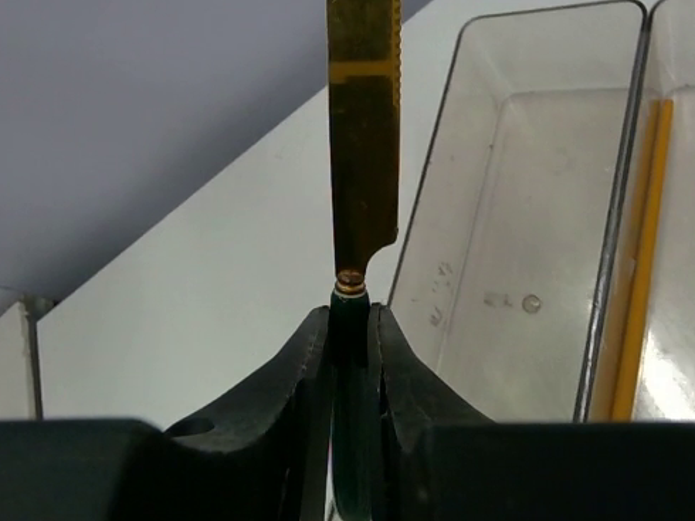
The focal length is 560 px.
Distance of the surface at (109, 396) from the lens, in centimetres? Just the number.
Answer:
37.4
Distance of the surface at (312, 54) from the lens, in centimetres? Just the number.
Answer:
38.0
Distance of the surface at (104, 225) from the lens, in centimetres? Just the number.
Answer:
44.1
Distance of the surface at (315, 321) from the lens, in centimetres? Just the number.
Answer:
12.8
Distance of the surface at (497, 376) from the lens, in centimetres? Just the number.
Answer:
24.7
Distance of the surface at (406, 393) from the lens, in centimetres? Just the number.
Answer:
8.6
